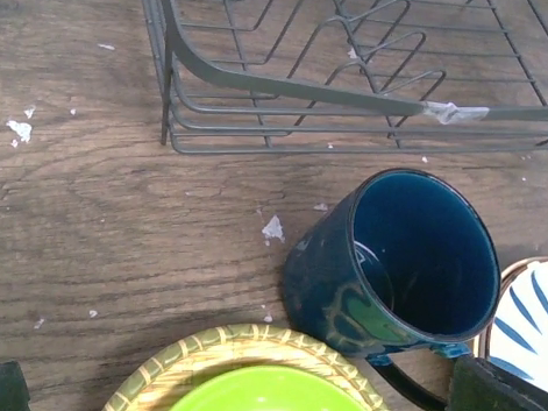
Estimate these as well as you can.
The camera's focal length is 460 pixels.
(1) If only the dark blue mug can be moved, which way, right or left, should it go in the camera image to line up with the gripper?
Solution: Left.
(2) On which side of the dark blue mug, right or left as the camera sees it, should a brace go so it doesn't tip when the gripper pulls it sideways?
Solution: Left.
